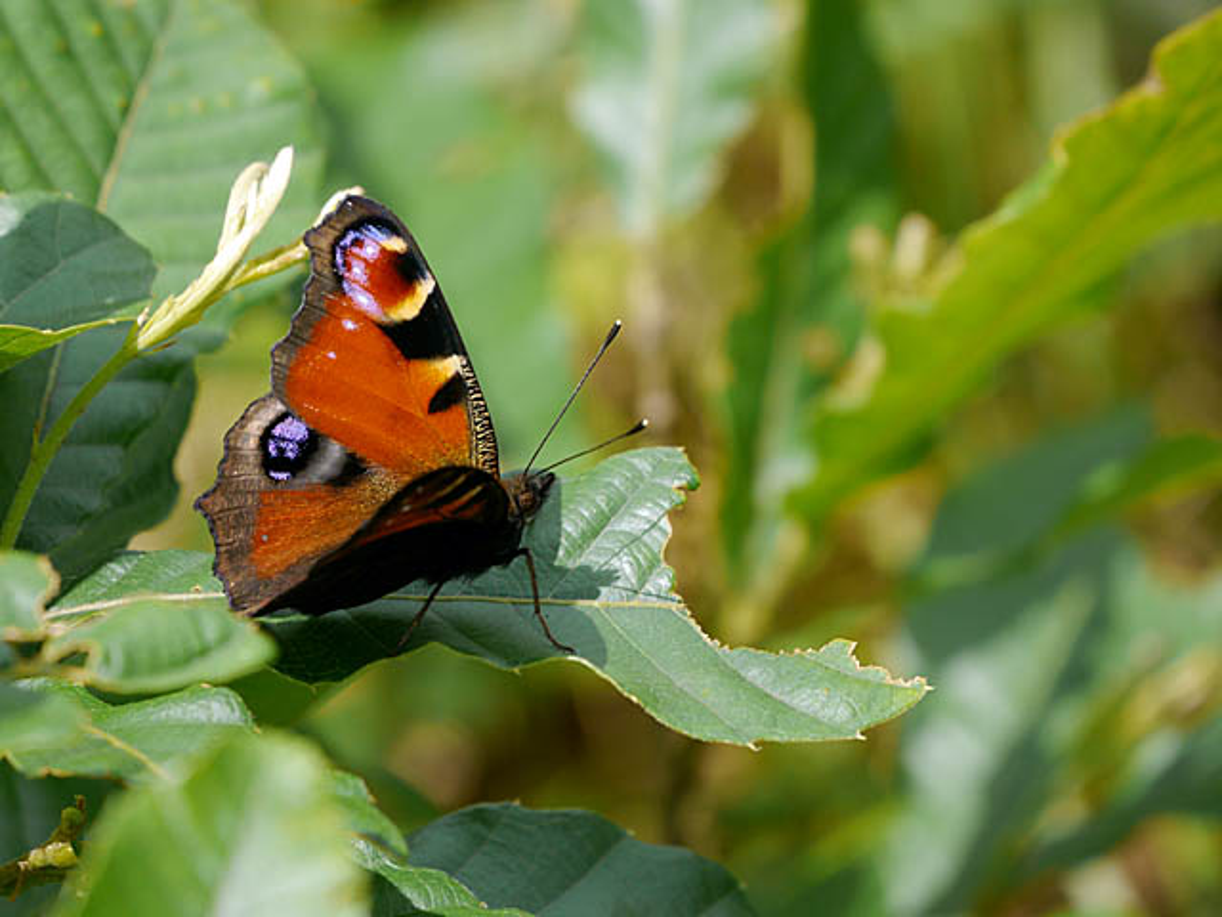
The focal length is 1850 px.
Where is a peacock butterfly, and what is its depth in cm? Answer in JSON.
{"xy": [367, 440], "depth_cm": 17.6}
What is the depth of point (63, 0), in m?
0.189
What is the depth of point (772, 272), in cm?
26.5
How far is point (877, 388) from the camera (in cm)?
22.7
